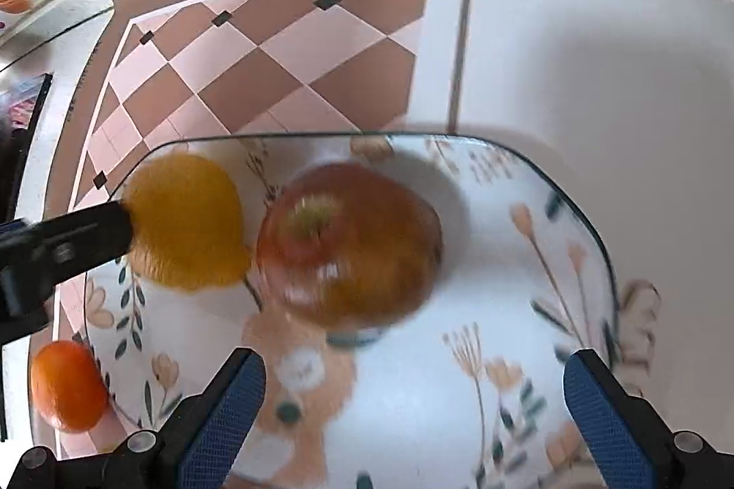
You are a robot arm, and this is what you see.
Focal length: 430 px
Operator: Locate a yellow-orange fruit and estimate the distance from the camera (millimeters).
Robot: 186,219, 144 millimeters
